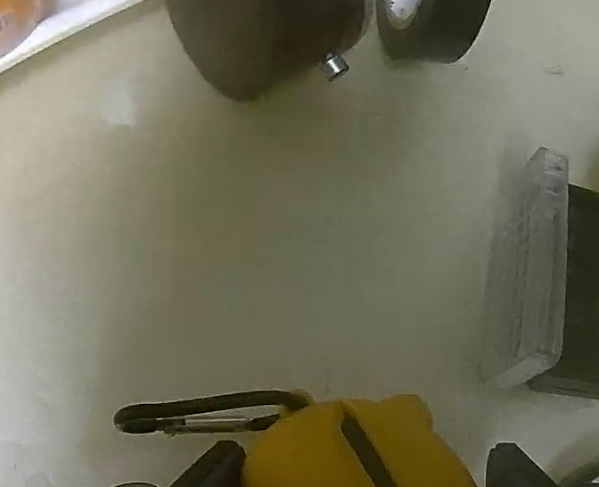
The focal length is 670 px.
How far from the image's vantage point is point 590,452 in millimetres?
181

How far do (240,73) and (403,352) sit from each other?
0.315 ft

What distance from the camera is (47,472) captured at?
6.18 inches

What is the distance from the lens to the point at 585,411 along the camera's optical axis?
18.7 centimetres

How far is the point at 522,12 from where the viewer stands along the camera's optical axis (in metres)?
0.26

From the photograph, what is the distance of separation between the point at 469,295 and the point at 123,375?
105 mm

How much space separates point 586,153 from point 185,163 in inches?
5.74

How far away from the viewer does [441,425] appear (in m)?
0.18

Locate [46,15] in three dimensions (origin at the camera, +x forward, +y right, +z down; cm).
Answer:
(21.0, -8.9, -8.0)

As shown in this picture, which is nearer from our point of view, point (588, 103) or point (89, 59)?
point (89, 59)

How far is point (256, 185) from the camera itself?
7.98 inches

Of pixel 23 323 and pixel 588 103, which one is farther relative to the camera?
pixel 588 103

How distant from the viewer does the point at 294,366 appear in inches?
7.09

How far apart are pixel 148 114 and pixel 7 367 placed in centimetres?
9.0

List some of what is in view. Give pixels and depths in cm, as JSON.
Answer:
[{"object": "grey block", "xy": [529, 268], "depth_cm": 18.2}, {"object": "black carabiner", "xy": [213, 413], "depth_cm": 17.1}, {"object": "flat black box", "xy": [592, 291], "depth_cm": 18.7}, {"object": "white tray", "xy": [17, 41], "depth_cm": 18.5}]

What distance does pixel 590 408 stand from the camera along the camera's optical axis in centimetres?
18.8

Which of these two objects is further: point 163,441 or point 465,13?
point 465,13

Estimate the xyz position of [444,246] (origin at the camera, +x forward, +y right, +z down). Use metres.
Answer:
(0.204, 0.045, 0.001)
